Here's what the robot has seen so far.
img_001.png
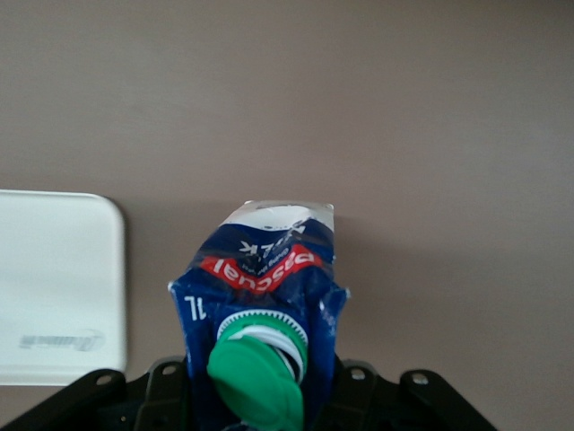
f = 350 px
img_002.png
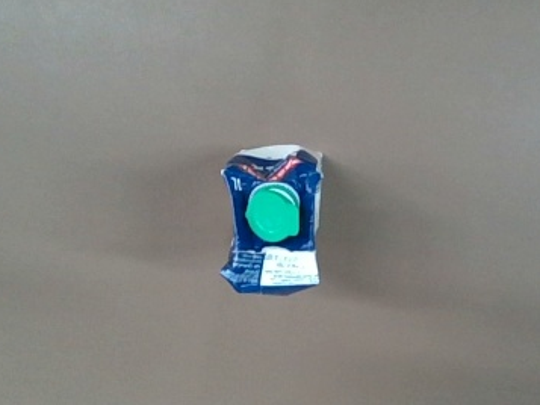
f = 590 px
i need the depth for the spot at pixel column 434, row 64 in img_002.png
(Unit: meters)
0.509 metres
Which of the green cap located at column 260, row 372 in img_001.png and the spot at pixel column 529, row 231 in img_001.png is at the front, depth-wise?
The green cap located at column 260, row 372 in img_001.png
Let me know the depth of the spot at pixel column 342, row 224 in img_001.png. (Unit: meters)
0.389 metres
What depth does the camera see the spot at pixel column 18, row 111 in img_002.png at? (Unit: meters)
0.545 metres
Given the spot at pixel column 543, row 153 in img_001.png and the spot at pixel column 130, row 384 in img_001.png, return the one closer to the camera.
The spot at pixel column 130, row 384 in img_001.png
